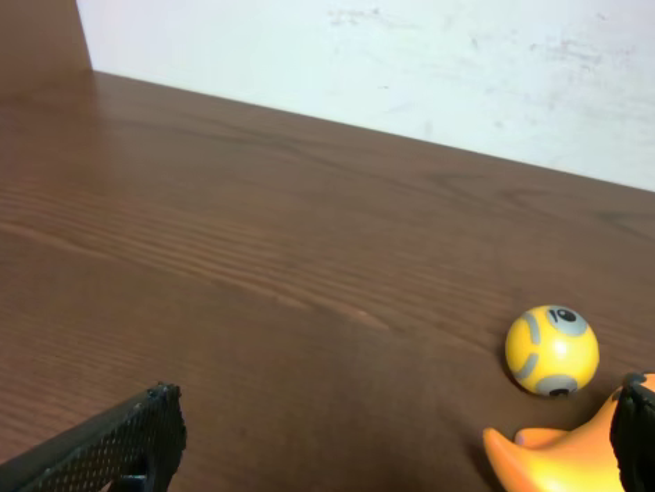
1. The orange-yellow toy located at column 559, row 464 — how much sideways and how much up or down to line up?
0.077 m right, 0.104 m down.
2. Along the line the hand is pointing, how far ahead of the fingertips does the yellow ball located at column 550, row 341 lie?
Roughly 0.151 m.
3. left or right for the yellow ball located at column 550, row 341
Right.
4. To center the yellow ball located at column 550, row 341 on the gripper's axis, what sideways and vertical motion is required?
0.097 m right, 0.097 m down.
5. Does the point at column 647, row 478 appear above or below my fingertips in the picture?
Below.
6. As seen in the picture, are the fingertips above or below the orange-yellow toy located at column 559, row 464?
Above.
